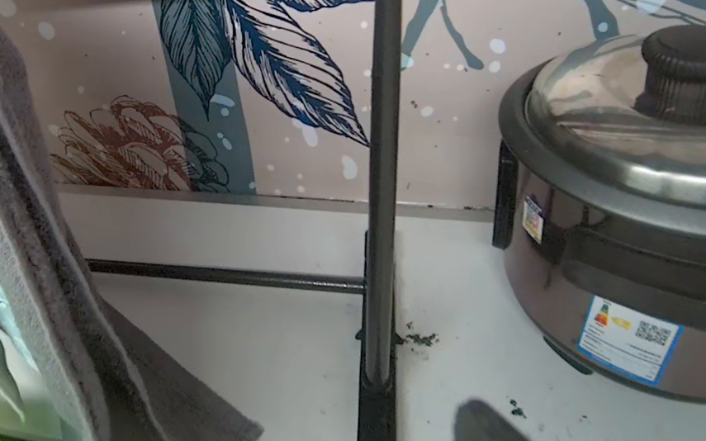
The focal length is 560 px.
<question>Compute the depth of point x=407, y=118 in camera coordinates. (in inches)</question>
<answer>24.6 inches</answer>
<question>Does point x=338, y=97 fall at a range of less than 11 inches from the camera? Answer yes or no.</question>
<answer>No</answer>
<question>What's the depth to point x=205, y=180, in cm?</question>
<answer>69.9 centimetres</answer>
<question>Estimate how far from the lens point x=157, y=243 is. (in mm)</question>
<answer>616 millimetres</answer>
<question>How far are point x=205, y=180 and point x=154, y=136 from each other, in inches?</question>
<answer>3.3 inches</answer>
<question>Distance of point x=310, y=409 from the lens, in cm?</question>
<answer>48.8 centimetres</answer>
